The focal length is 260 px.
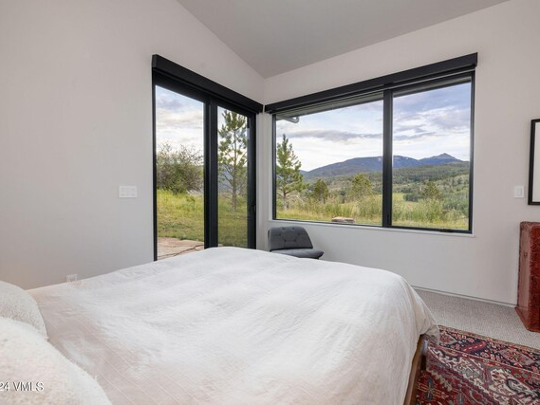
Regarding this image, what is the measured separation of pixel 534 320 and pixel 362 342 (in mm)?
2389

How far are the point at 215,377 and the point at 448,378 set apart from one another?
67.0 inches

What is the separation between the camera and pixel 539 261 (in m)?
2.17

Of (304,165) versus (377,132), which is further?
(304,165)

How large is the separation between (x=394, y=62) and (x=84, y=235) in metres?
3.93

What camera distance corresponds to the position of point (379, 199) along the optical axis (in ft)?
11.6

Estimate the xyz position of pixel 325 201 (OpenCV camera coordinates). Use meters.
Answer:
(0.86, -0.02, 4.05)

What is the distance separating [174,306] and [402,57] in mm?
3680

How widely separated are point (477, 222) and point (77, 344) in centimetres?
348

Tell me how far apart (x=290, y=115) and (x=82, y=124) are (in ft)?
9.54

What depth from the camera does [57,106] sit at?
7.39ft

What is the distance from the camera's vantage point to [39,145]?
2170 millimetres

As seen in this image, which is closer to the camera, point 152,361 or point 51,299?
point 152,361

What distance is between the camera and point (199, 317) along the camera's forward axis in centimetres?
111

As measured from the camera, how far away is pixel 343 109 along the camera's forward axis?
3884mm

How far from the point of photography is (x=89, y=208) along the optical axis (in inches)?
96.5

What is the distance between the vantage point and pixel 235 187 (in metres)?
4.12

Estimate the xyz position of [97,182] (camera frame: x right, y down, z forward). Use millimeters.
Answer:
(-1587, -185, 2497)

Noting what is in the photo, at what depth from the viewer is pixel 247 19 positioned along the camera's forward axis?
329 cm

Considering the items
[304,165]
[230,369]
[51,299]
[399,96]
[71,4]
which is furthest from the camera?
[304,165]

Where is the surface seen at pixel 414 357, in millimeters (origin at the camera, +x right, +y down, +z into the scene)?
(785, 838, 1404)

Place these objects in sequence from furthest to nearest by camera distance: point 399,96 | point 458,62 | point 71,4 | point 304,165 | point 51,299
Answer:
point 304,165, point 399,96, point 458,62, point 71,4, point 51,299

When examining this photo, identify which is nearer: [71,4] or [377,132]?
[71,4]
